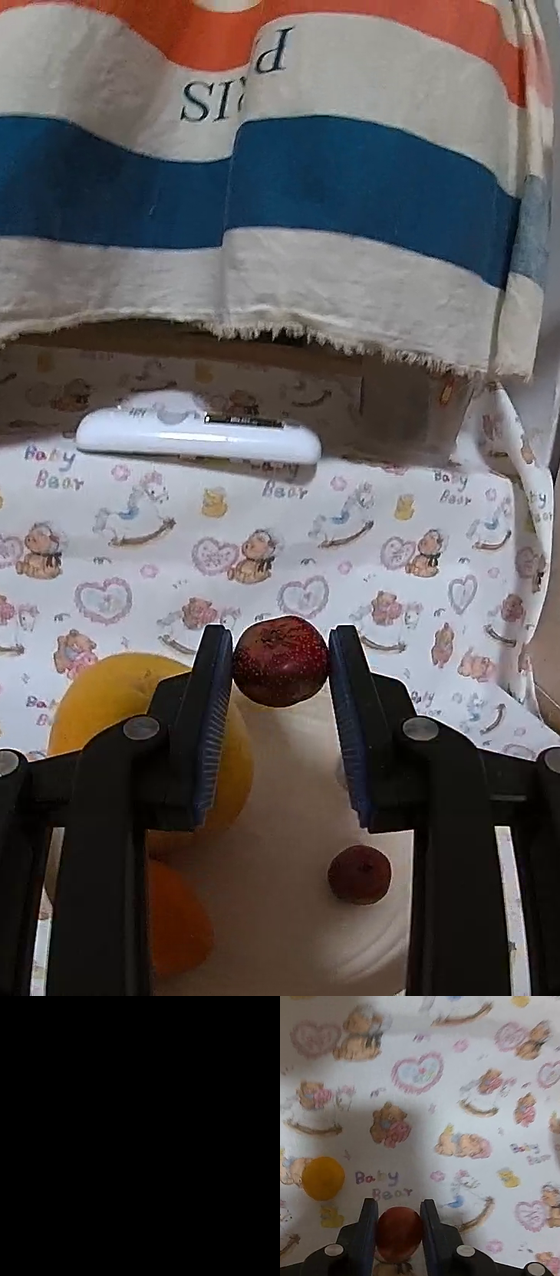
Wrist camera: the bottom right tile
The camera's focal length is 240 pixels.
| the small orange citrus at pixel (323, 1177) width estimate (inches) | 1.0 |
| Euclidean distance the small round red fruit at pixel (399, 1230) to the teddy-bear print cloth at pixel (328, 1050) (inches) | 4.1 |
| depth to the teddy-bear print cloth at pixel (328, 1050) (inches) | 4.9 |
| depth at the small round red fruit at pixel (399, 1230) (inches) | 4.0 |
